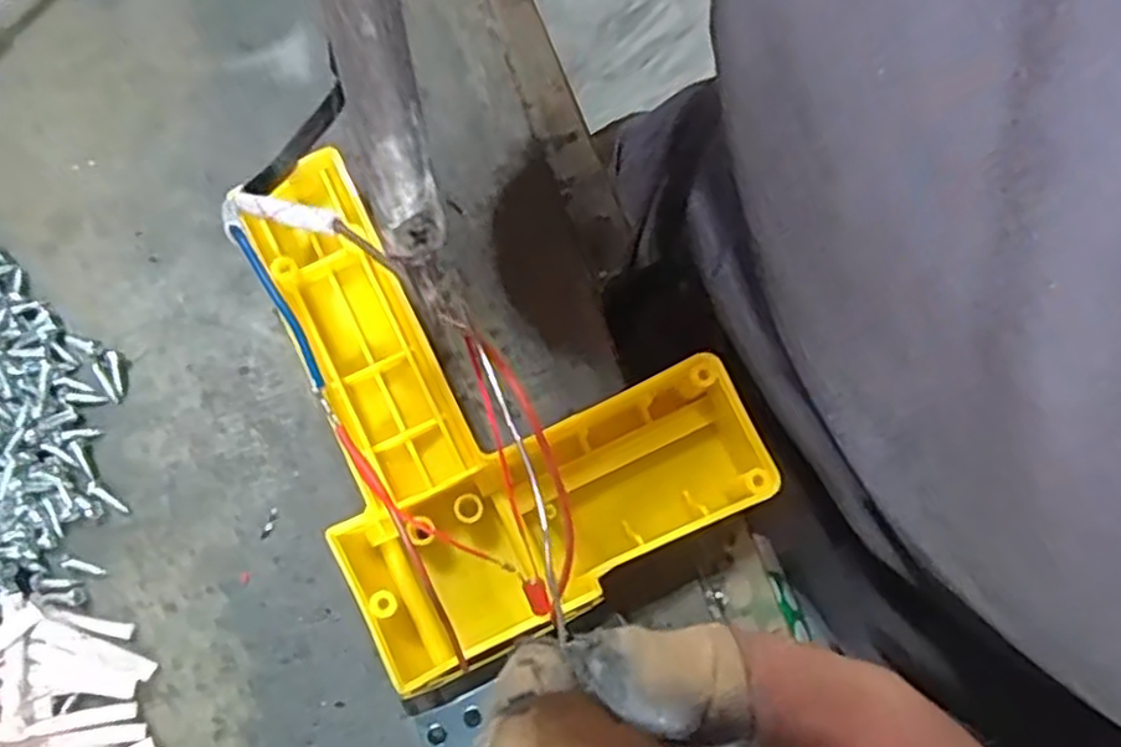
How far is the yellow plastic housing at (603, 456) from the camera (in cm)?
23.9
